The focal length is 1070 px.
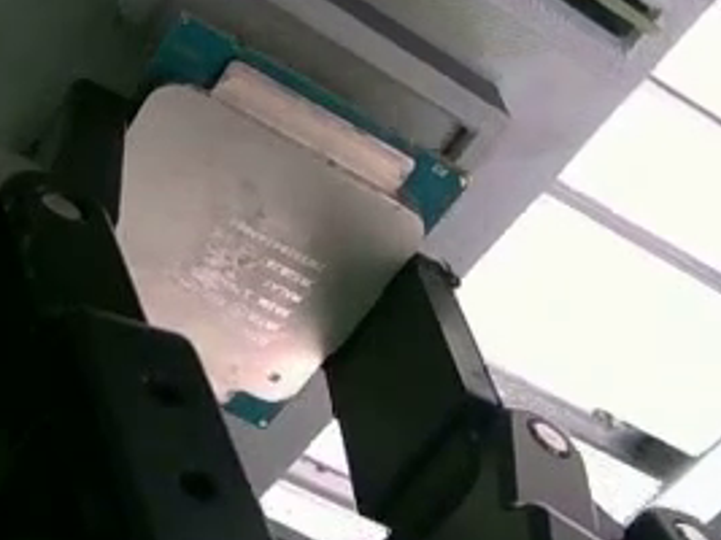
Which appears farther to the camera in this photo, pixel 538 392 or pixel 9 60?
pixel 538 392

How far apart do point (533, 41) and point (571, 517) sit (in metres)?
0.079

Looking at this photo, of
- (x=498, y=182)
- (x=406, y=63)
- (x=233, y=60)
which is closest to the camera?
(x=233, y=60)

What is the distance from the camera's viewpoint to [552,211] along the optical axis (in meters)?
0.190

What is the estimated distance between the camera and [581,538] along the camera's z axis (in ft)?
0.340

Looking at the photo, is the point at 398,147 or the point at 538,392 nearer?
the point at 398,147

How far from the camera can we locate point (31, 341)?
8.9cm

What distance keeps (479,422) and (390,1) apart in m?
0.065

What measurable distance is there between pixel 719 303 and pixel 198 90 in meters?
0.114

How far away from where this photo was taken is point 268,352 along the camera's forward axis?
0.505 feet

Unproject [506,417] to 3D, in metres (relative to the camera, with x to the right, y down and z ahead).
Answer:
(0.016, 0.017, 0.125)

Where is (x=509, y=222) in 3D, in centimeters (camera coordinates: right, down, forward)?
(2.4, -0.8, 18.2)

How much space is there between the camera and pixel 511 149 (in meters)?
0.173

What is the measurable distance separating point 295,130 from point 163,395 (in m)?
0.060

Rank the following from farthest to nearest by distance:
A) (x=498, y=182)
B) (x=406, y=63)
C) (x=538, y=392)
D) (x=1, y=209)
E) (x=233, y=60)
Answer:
1. (x=538, y=392)
2. (x=498, y=182)
3. (x=406, y=63)
4. (x=233, y=60)
5. (x=1, y=209)

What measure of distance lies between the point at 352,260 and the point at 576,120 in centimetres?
4.8

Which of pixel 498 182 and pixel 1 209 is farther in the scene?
pixel 498 182

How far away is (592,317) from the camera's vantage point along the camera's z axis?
20.3 cm

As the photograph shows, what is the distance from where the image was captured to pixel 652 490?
229 mm

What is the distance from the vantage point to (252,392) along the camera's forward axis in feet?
0.518

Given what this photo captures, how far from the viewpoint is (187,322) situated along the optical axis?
0.488 ft

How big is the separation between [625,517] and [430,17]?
12.2 centimetres

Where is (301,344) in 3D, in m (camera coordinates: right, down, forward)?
(-0.009, 0.011, 0.154)
